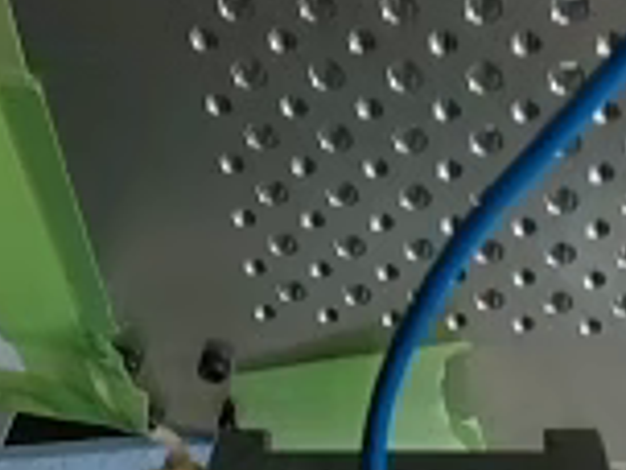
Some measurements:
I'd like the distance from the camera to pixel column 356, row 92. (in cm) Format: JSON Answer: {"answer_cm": 32.0}
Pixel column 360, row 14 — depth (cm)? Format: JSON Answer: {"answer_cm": 30.4}
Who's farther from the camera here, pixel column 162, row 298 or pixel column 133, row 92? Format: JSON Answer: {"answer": "pixel column 162, row 298"}
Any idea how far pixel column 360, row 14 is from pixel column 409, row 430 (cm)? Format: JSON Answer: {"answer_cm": 14.9}
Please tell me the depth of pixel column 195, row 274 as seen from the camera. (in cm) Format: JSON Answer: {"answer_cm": 37.9}
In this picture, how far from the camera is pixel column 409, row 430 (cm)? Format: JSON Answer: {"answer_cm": 39.5}
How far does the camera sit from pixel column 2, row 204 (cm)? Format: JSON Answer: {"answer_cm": 37.2}
